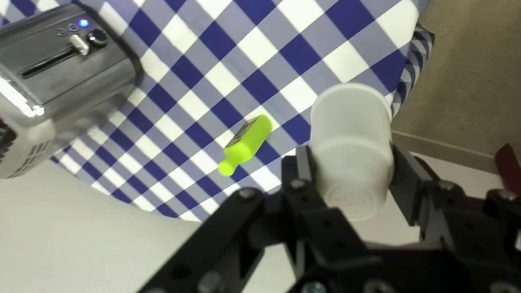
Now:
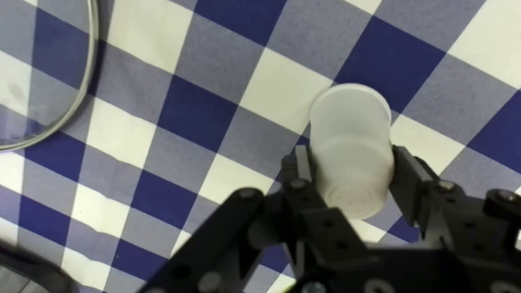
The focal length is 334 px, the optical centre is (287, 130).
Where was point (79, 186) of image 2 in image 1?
[177, 15]
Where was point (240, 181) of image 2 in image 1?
[263, 45]
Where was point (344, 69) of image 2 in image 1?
[333, 8]
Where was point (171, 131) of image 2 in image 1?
[240, 4]
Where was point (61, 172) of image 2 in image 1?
[171, 3]
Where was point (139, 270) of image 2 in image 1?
[186, 77]
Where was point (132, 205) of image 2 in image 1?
[200, 37]
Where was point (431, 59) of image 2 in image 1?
[370, 19]
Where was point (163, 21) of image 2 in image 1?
out of view
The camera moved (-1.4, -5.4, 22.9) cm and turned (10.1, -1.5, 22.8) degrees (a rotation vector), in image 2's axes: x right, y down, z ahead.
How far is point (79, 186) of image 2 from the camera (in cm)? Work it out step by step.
Match in image 1: (177, 15)
Lens distortion: small
Without the rotation = (177, 15) rotated by (-10.1, 1.5, -22.8) degrees = (167, 124)
Parallax in x = 167 - 79 = 88 px
Pixels from centre = 167 - 287 = -120 px
Depth = (focal length * move right - pixels from centre * move ahead) / parallax = (334 * (-1.4) - (-120) * 22.9) / 88 = (-467.6 - (-2748)) / 88 = 2280.4 / 88 = 25.9 cm
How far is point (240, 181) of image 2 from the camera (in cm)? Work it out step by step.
Match in image 1: (263, 45)
Lens distortion: small
Without the rotation = (263, 45) rotated by (-10.1, 1.5, -22.8) degrees = (253, 118)
Parallax in y = 118 - 181 = -63 px
Pixels from centre = 118 - 130 = -12 px
Depth = (focal length * move down - pixels from centre * move ahead) / parallax = (334 * (-5.4) - (-12) * 22.9) / (-63) = (-1803.6 - (-274.8)) / (-63) = -1528.8 / (-63) = 24.3 cm
